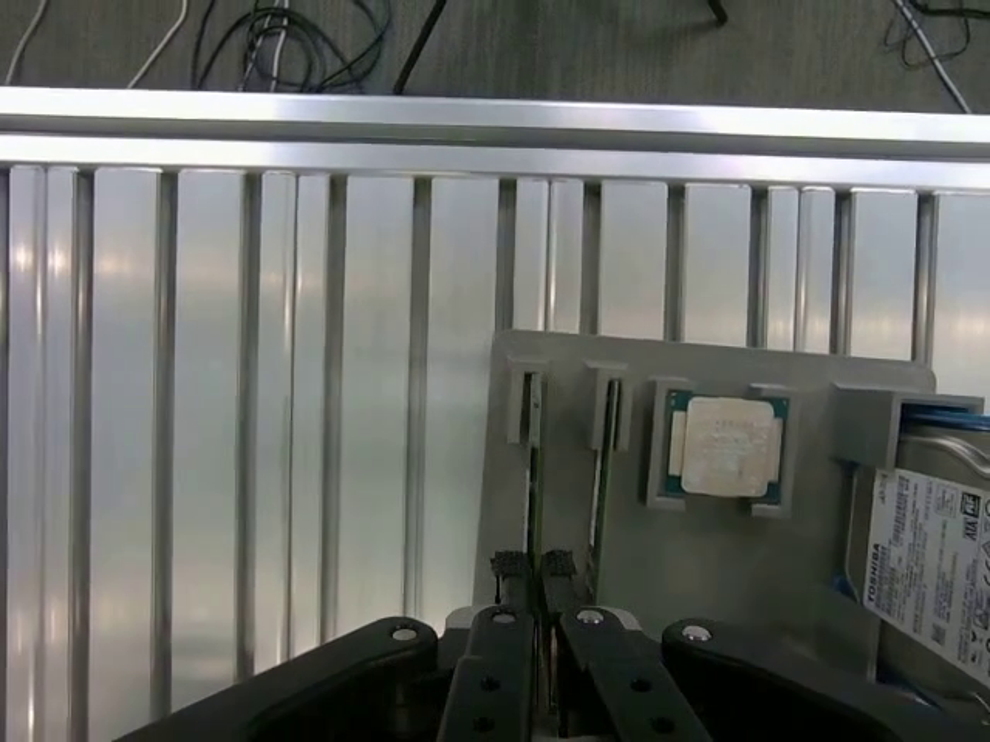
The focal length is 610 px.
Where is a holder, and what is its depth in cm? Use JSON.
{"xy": [696, 572], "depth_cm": 28.1}
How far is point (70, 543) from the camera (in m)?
0.286
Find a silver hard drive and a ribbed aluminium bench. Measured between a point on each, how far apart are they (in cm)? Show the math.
Silver hard drive: at (928, 563), depth ≈ 22.2 cm
Ribbed aluminium bench: at (234, 387), depth ≈ 28.5 cm
Difference across the image ≈ 28.9 cm
Depth difference = 28.5 − 22.2 = 6.3 cm
Distance = √(difference across the image² + depth difference²) = √(28.9² + 6.3²) = 29.6 cm
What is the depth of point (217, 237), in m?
0.284
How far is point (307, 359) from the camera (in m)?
0.286
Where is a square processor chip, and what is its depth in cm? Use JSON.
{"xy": [727, 449], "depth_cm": 26.6}
